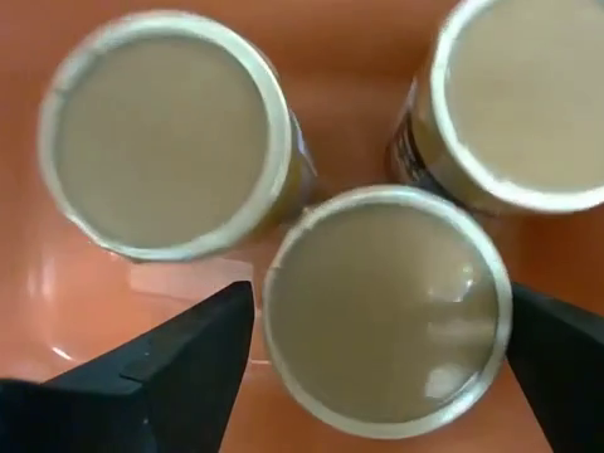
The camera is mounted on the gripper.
Prompt: Could you figure out which of the spot at pixel 9,305 and the spot at pixel 390,383 is farther away?
Response: The spot at pixel 9,305.

Prompt: What's the length of the vector from the tan-lidded cylindrical spice jar at pixel 385,310 to the spot at pixel 566,71?
Response: 0.069 metres.

Prompt: Depth to the tan-lidded cylindrical spice jar at pixel 385,310, please.
Response: 0.093 metres.

Prompt: Give the depth of the spot at pixel 413,227 relative to the camera.
Response: 0.092 metres.

Prompt: Report the depth value at the spot at pixel 102,54.
Response: 0.097 metres.

Prompt: does the spot at pixel 249,272 exceed 0.1 metres in distance from the camera
Reply YES or NO.
Response: YES.

Prompt: What's the camera's distance to the spot at pixel 566,71?
Response: 0.088 metres.

